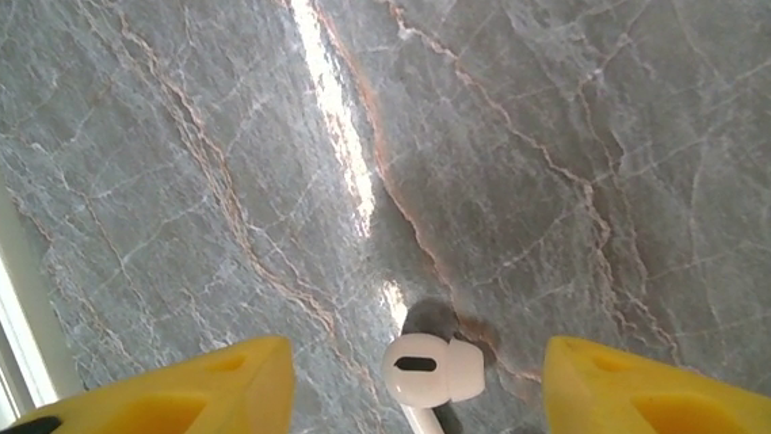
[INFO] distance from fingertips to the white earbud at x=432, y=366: 23 mm.
